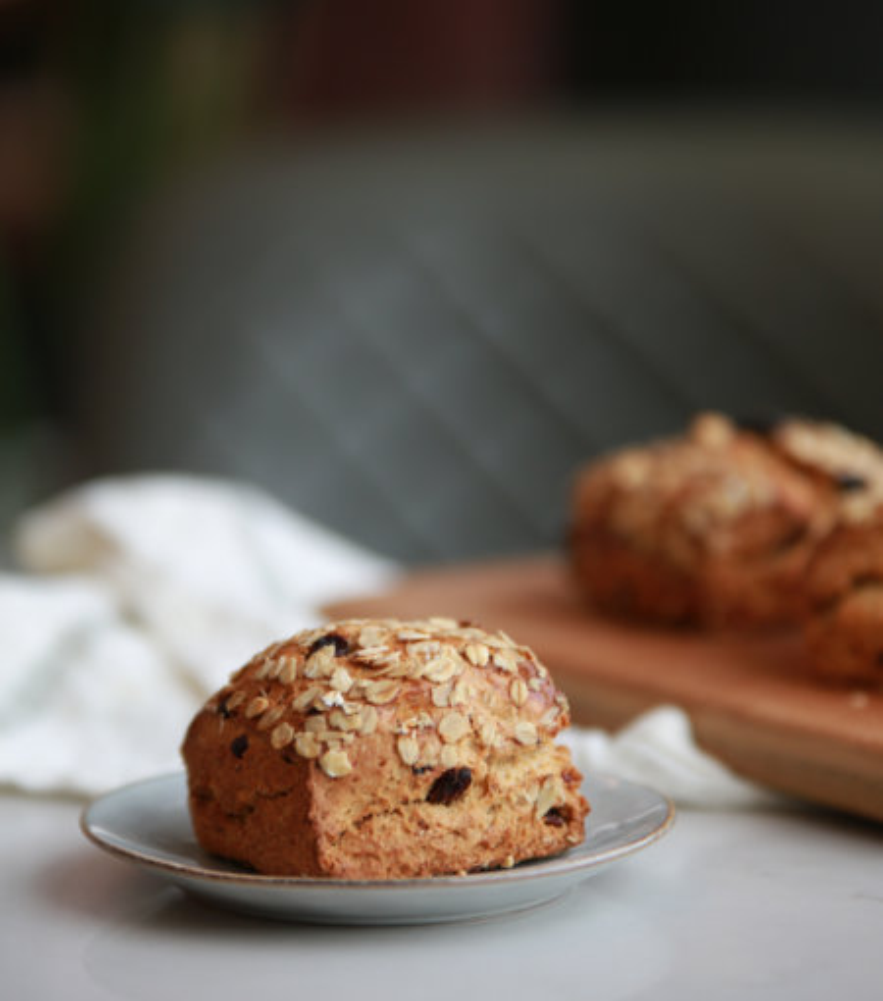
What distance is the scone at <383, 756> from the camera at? About 66.5 cm.
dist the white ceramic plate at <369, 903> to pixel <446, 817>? About 3.5 cm.
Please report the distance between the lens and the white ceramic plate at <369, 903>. About 64.2 cm.
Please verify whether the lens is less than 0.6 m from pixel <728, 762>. No.
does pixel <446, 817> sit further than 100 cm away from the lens No.
